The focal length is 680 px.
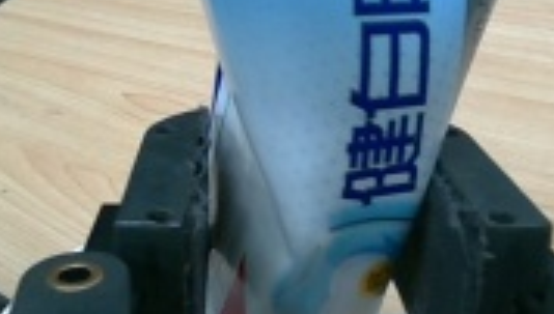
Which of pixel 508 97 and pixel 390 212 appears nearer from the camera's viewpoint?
pixel 390 212

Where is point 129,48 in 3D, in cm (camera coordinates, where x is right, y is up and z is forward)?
(-8.7, 6.4, 39.2)

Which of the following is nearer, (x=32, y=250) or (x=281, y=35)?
(x=281, y=35)

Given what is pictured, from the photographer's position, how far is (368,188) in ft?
0.265

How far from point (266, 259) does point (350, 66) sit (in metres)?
0.027

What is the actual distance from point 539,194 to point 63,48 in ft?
0.923

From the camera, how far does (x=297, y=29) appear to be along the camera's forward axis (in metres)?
0.072

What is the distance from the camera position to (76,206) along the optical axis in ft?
0.983

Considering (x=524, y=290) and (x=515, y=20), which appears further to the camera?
(x=515, y=20)

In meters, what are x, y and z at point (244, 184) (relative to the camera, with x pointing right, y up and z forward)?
(-0.004, -0.003, 0.086)

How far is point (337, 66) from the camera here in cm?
7.4

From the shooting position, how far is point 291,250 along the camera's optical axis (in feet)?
0.271

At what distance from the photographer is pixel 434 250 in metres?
0.084

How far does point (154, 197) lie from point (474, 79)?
0.885 feet

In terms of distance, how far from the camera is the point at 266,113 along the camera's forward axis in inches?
3.00

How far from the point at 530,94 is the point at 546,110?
0.040 ft

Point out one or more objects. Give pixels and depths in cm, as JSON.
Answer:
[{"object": "toothpaste tube", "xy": [347, 45], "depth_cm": 7.3}]

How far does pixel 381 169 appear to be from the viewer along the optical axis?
8.0 centimetres
